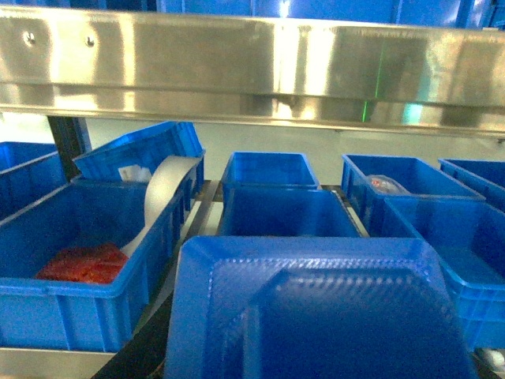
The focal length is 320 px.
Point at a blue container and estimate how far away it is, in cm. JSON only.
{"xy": [423, 181], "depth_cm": 131.5}
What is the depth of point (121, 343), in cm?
55.4
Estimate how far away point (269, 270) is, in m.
0.083
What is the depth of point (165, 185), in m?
0.913
